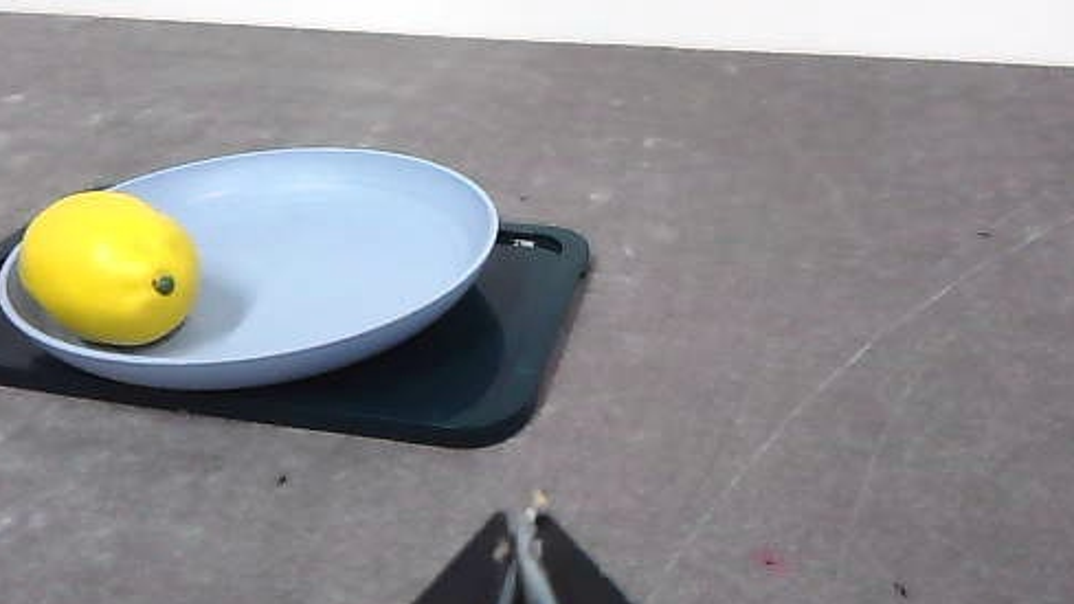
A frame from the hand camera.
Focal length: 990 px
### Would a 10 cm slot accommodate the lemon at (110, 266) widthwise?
Yes

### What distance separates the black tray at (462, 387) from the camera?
Roughly 36.5 cm

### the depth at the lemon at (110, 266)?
Roughly 35.3 cm

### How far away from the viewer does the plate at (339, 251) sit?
Roughly 45.1 cm

